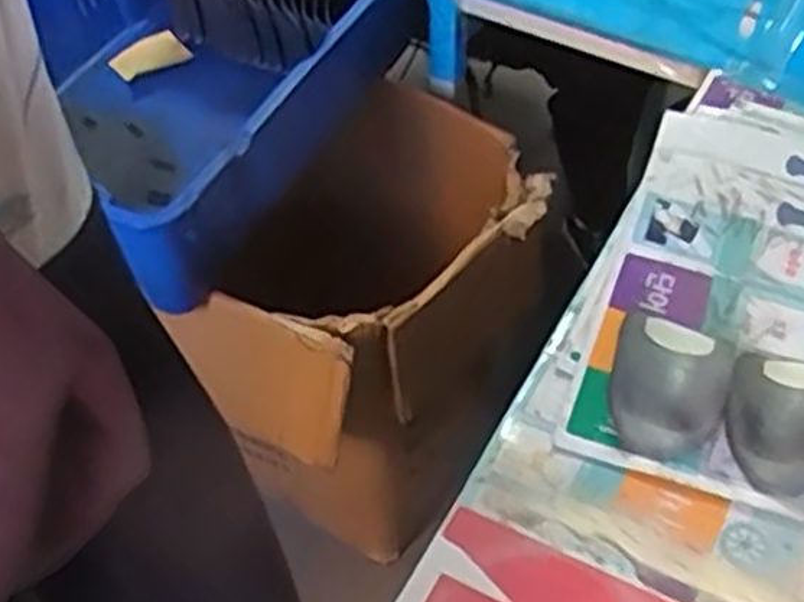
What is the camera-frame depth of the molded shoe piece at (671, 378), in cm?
86.5
